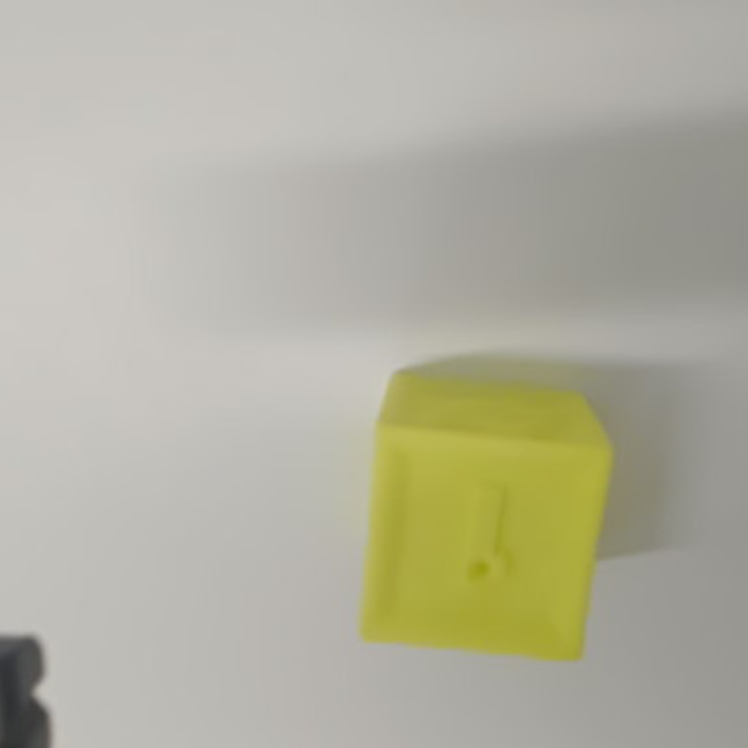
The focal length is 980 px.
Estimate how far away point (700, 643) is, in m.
0.29
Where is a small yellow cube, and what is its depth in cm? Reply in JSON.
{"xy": [489, 468], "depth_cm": 22.5}
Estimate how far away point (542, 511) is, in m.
0.23
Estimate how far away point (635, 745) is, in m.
0.30
